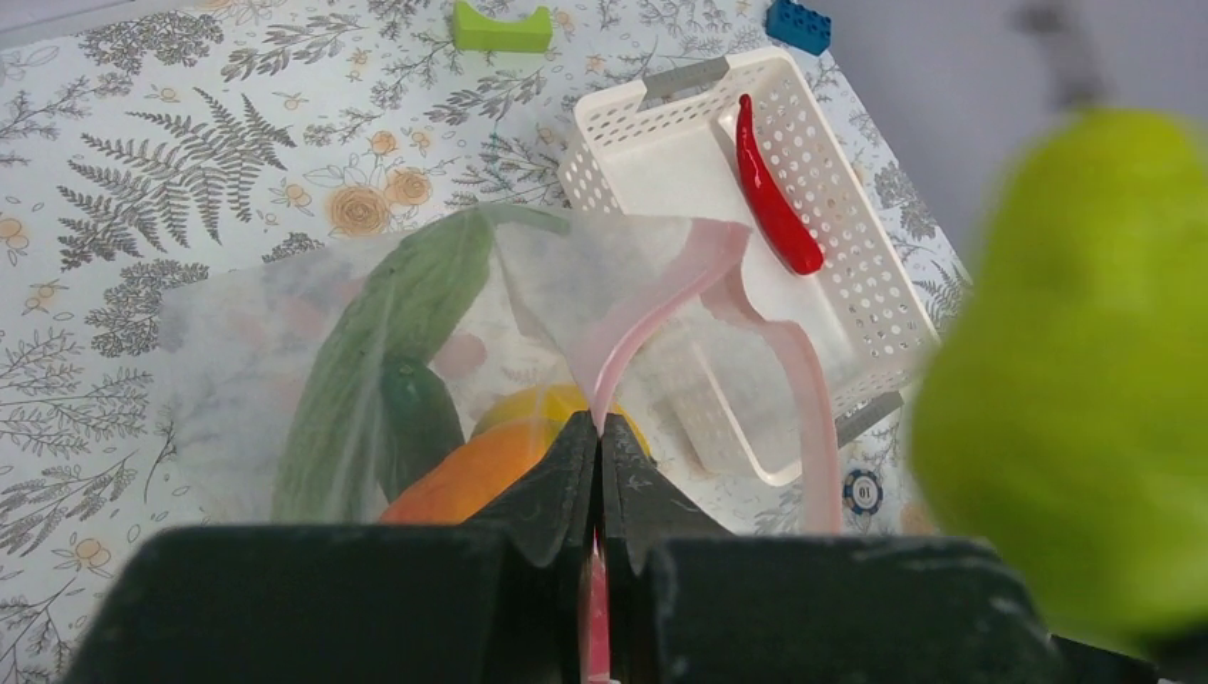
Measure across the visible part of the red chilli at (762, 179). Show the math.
Physical span: about 14.5 cm
Edges: (736, 123), (807, 274)
Span in the image = sqrt((807 - 736)^2 + (274 - 123)^2) = 167 px
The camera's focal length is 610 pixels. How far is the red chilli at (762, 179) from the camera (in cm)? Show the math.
Depth = focal length * physical span / span in the image = 610 * 14.5 / 167 = 53.0 cm
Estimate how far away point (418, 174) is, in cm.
45.2
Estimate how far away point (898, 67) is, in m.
0.618
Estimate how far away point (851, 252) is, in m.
0.521
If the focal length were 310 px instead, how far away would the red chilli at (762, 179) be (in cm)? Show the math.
Depth = focal length * physical span / span in the image = 310 * 14.5 / 167 = 26.9 cm
